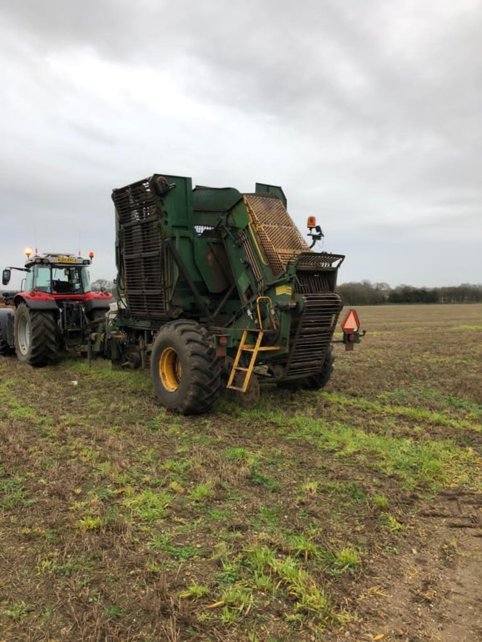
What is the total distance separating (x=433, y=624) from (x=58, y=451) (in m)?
3.92

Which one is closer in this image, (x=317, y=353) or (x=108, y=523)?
(x=108, y=523)

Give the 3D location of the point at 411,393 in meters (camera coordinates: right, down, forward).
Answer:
(2.87, 1.23, 8.29)

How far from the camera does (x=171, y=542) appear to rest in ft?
11.0

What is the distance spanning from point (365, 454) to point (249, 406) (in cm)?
210

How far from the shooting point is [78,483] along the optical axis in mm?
4344

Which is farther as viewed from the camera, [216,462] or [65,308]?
[65,308]

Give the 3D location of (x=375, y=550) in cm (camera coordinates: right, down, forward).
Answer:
(91, 155, 332)

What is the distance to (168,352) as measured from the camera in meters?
7.38

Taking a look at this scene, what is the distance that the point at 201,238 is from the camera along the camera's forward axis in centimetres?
751

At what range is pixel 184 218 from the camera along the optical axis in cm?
746

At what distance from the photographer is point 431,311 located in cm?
5106

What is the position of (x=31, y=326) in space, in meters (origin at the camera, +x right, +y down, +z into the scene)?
(-4.55, 0.13, 10.65)

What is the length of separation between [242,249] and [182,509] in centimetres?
407

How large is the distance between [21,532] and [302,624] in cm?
206

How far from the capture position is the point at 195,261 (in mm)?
7457

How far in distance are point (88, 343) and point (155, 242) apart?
12.3 ft

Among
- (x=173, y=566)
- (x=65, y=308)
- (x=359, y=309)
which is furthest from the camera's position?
(x=359, y=309)

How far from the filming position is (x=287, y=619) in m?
2.61

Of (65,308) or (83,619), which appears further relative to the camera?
(65,308)

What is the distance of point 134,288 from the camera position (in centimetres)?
862

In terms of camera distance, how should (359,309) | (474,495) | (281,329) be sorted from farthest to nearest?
1. (359,309)
2. (281,329)
3. (474,495)

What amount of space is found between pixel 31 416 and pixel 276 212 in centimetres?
448
